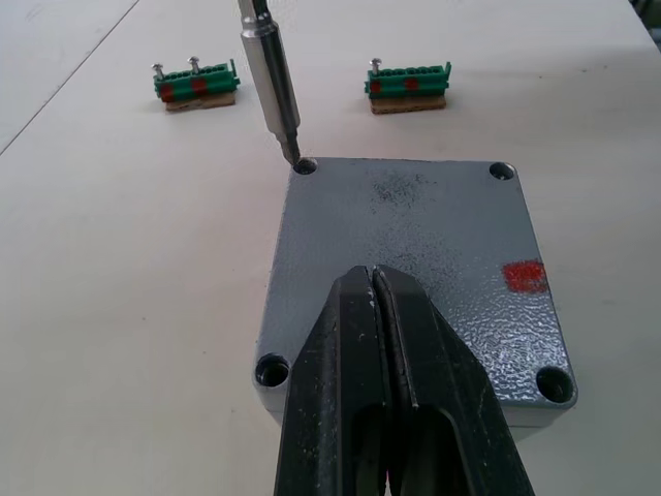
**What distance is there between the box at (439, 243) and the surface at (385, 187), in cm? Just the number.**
2.7

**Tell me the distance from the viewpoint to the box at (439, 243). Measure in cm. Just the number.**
11.9

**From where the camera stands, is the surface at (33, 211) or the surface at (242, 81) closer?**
surface at (33, 211)

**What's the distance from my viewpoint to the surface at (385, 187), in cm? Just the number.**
13.4

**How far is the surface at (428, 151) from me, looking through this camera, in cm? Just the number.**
21.1

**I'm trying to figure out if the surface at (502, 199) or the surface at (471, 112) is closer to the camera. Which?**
surface at (502, 199)

